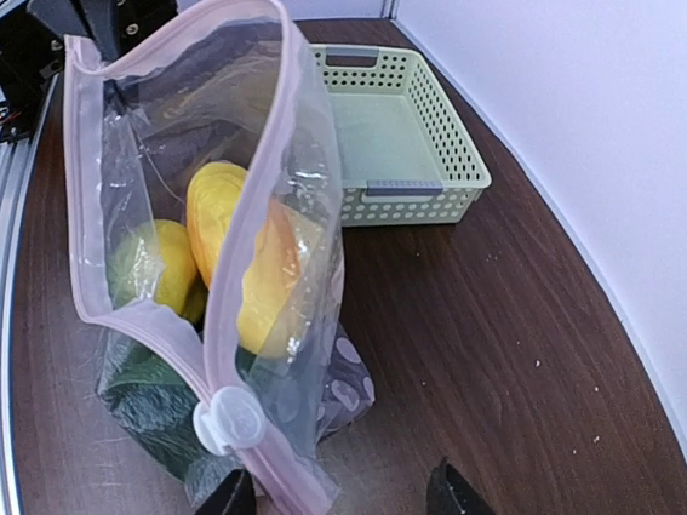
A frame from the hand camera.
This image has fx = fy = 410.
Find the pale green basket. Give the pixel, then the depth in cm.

400,137, 56.6 centimetres

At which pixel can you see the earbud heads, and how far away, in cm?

Earbud heads not found

